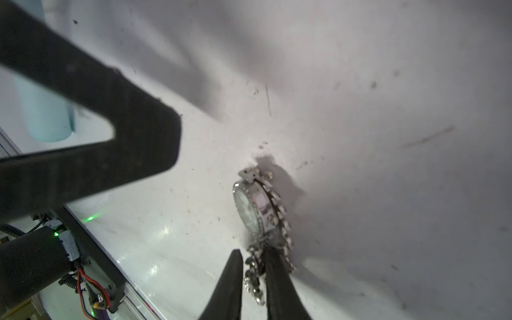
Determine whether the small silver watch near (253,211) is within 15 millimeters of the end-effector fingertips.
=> No.
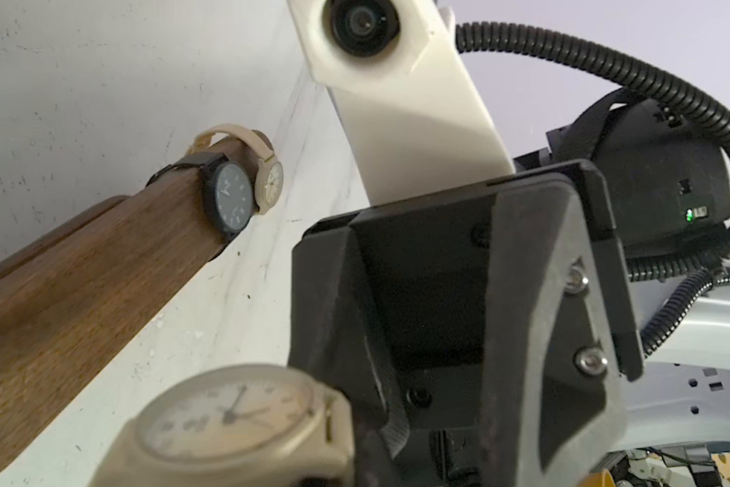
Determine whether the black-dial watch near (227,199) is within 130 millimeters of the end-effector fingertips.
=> No.
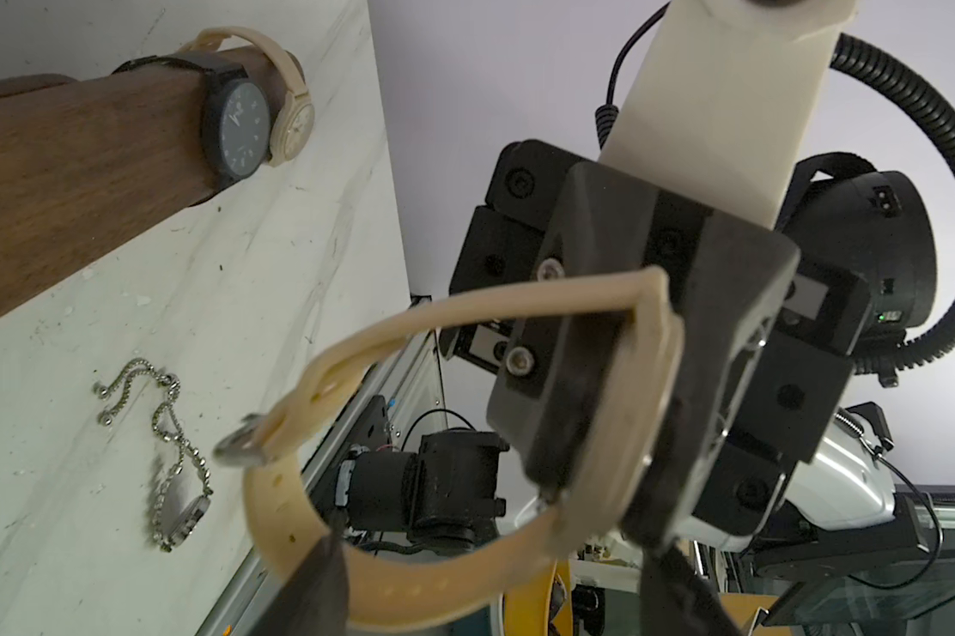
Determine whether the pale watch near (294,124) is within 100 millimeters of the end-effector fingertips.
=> No.
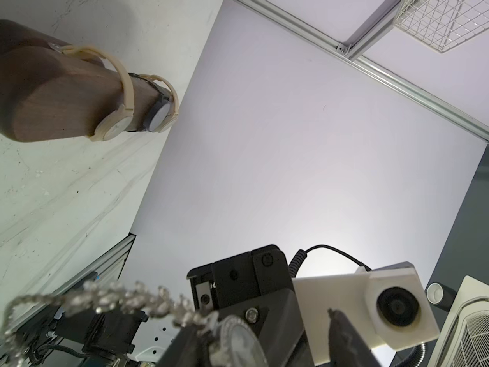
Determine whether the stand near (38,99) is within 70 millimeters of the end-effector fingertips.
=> No.
